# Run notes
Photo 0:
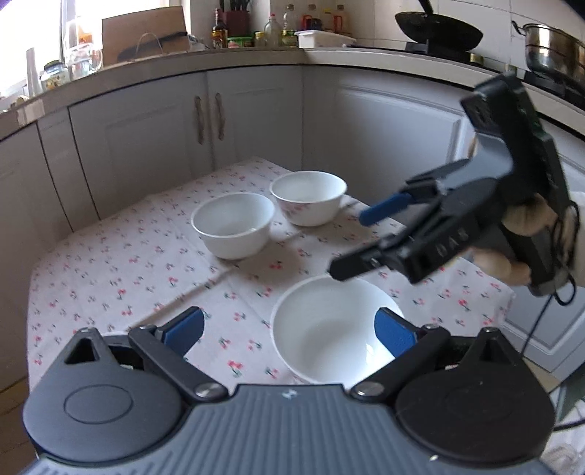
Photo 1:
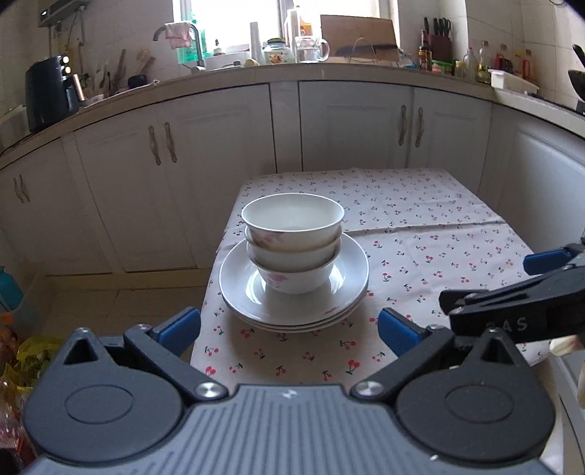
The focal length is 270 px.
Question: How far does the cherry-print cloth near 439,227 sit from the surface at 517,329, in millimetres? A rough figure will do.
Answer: 427 mm

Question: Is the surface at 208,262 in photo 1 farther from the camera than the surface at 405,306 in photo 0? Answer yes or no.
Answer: yes

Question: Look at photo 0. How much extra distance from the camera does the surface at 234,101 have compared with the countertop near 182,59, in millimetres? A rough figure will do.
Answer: 208 mm

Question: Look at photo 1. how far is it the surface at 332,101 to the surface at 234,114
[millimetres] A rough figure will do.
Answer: 307 mm

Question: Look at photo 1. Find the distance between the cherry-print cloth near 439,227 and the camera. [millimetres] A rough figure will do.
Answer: 464 mm

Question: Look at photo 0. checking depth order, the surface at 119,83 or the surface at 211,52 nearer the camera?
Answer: the surface at 119,83

